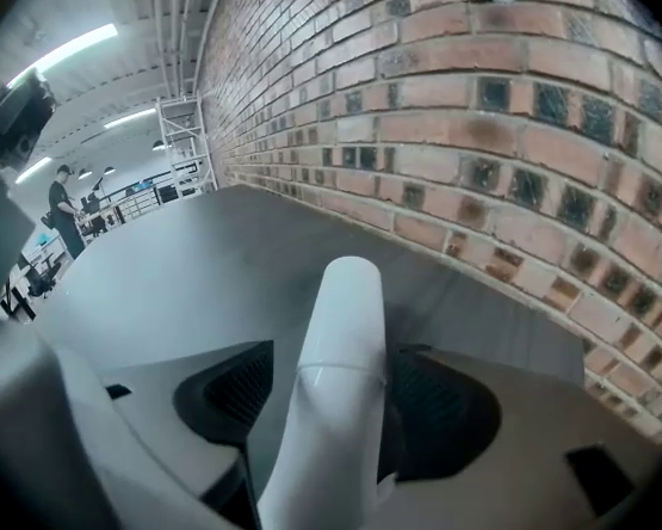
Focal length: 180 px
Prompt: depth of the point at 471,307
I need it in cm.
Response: 16.8 cm

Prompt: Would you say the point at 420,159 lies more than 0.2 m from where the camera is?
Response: Yes

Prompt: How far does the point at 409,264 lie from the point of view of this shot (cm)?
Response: 23.8 cm

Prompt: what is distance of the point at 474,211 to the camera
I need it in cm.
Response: 22.6 cm

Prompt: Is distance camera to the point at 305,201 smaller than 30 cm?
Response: No

